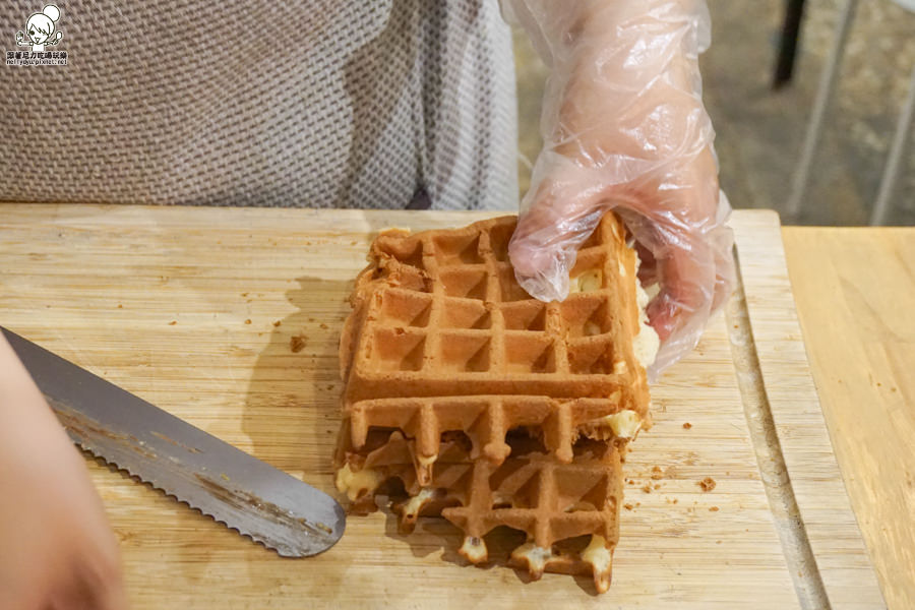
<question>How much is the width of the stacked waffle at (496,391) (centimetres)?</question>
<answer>Around 14.7 centimetres.</answer>
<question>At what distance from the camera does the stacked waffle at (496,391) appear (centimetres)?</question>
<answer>Around 52.9 centimetres.</answer>
